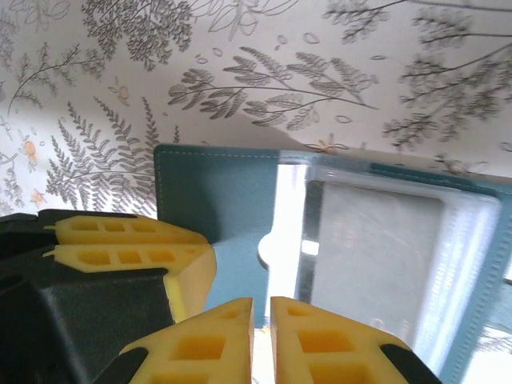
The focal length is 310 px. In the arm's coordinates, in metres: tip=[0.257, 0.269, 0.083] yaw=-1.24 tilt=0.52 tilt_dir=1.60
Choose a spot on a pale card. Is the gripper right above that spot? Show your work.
Pale card: at (376, 248)
Where the gripper would land: (322, 234)
Error right in the picture: about 0.024 m
Error up in the picture: about -0.002 m
Picture right, in the arm's axes = (cos(yaw), sin(yaw)) = (cos(-1.24), sin(-1.24)) = (0.325, -0.946)
Picture up, in the arm's axes = (-sin(yaw), cos(yaw)) = (0.946, 0.325)
Move = error right * picture right + error up * picture up = 0.024 * (0.325, -0.946) + (-0.002) * (0.946, 0.325) = (0.006, -0.023) m
Target = tip + move = (0.257, 0.269) + (0.006, -0.023) = (0.263, 0.246) m
Length of the move = sqrt(0.006^2 + (-0.023)^2) = 0.024 m
Lined up (within 0.02 m)? 0.024 >= 0.02, so no
